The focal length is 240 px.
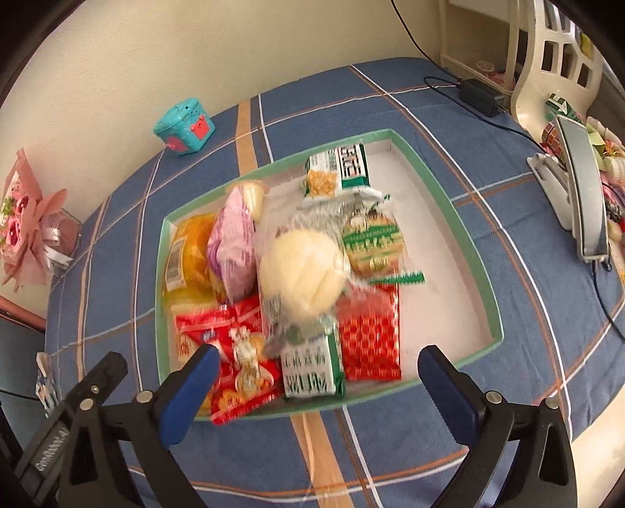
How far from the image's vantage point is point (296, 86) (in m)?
0.354

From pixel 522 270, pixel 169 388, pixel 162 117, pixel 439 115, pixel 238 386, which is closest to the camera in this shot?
pixel 169 388

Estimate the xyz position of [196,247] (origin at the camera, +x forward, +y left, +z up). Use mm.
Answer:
(199, 109, 25)

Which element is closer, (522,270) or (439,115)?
(522,270)

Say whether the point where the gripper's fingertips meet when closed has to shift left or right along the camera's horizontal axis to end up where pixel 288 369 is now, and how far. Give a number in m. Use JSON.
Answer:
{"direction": "left", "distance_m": 0.021}

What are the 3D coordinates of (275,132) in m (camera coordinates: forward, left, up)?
(0.296, 0.058, 0.203)

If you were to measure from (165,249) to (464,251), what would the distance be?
1.012 ft

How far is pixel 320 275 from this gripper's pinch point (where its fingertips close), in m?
0.037

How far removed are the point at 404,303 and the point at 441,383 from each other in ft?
0.356

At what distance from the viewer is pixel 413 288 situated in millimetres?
185

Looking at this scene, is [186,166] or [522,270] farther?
[186,166]

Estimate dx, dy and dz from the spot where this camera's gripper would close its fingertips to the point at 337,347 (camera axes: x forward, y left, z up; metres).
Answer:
(0.030, -0.013, -0.013)

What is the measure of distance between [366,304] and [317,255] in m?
0.054

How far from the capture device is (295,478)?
14.8cm

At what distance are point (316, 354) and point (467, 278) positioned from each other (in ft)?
0.446

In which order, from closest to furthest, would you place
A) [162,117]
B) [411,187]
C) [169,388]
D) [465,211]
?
[169,388] → [465,211] → [411,187] → [162,117]

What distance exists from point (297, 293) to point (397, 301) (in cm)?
8.4

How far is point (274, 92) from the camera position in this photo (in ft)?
1.198

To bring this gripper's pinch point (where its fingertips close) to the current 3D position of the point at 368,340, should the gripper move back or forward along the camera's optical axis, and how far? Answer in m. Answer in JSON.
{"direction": "forward", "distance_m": 0.041}

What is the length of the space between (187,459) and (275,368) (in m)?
0.164

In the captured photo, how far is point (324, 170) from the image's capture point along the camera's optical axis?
0.191m

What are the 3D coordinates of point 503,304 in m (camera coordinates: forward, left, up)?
(0.160, -0.161, -0.026)

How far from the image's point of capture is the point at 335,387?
144 mm

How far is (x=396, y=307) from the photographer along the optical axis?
17.5cm

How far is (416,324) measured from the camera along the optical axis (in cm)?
17.4

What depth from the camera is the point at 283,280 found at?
133 mm

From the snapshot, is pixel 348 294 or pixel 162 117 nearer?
pixel 348 294
